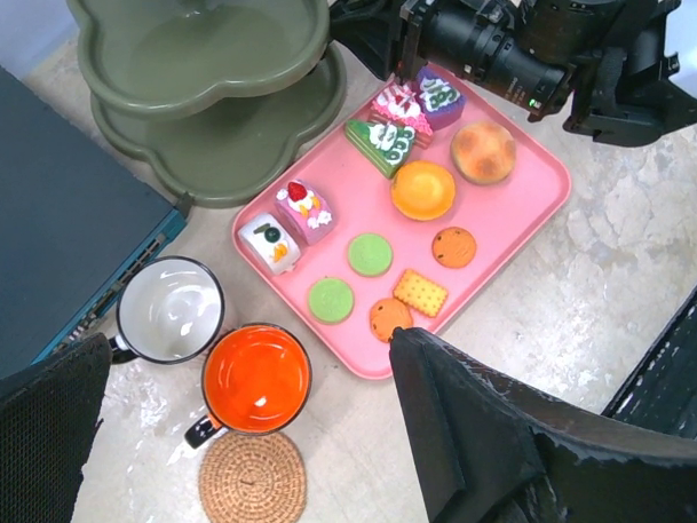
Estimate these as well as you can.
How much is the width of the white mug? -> 9.4 cm
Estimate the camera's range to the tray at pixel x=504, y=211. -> 50.2 cm
